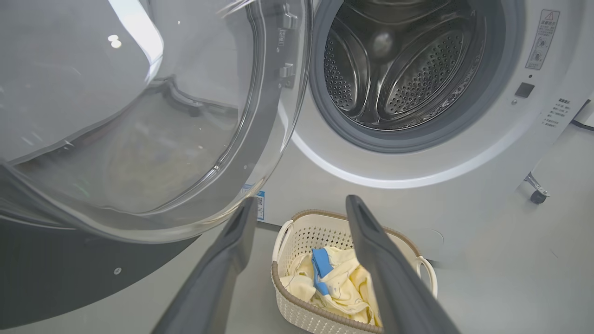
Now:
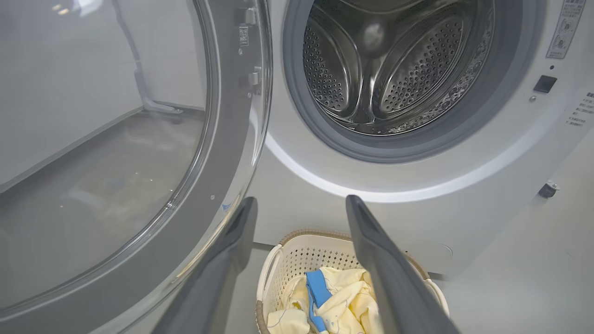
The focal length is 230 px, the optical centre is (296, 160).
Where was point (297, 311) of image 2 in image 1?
[305, 277]
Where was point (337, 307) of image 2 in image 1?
[339, 276]
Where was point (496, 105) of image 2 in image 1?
[483, 106]
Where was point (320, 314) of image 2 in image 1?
[324, 282]
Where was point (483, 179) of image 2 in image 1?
[471, 171]
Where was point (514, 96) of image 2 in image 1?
[499, 100]
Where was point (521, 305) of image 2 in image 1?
[506, 294]
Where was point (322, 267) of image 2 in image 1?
[326, 246]
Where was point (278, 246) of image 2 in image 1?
[290, 221]
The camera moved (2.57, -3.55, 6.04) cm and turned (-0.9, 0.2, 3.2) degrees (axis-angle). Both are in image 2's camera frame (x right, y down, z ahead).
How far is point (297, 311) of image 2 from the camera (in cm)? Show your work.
Match in image 1: (305, 277)
Lens distortion: small
With the camera's turn undone = (305, 277) rotated by (0.9, -0.2, -3.2) degrees = (310, 272)
Disparity in y = 272 - 311 = -39 px
Pixels from centre = 272 - 160 = 112 px
Depth = (focal length · move down - pixels from centre · move ahead) / disparity = (230 · (-3.55) - 112 · 6.04) / (-39) = (-816.5 - 676.48) / (-39) = -1492.98 / (-39) = 38.3 cm
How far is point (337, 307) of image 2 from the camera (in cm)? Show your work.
Match in image 1: (339, 276)
Lens distortion: small
With the camera's turn undone = (339, 276) rotated by (0.9, -0.2, -3.2) degrees = (344, 269)
Disparity in y = 269 - 307 = -38 px
Pixels from centre = 269 - 160 = 109 px
Depth = (focal length · move down - pixels from centre · move ahead) / disparity = (230 · (-3.55) - 109 · 6.04) / (-38) = (-816.5 - 658.36) / (-38) = -1474.86 / (-38) = 38.8 cm
